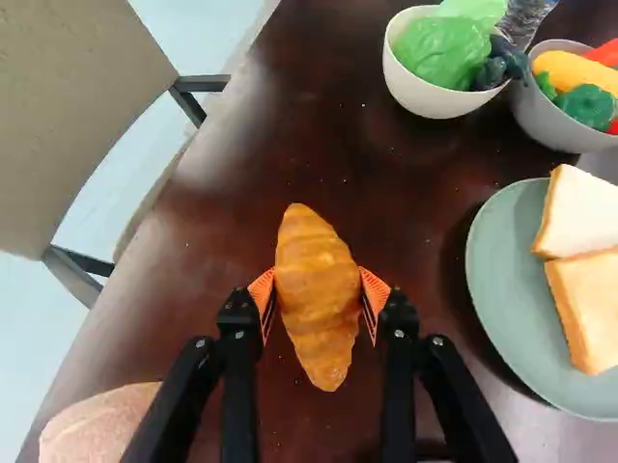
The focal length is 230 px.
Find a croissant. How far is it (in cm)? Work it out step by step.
Location: (316, 270)
Edge pixels: (317, 214), (317, 386)
Size in the image = 386 - 214 = 172 px
Physical size ≈ 12.6 cm
Depth = focal length * physical size / size in the image = 230 * 12.6 / 172 = 16.8 cm
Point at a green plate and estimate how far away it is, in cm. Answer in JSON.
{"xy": [507, 284], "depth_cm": 24.5}
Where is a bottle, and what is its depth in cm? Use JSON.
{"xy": [519, 23], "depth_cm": 31.1}
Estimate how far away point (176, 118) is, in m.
1.189
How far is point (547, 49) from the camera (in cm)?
28.8
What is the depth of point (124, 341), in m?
0.223
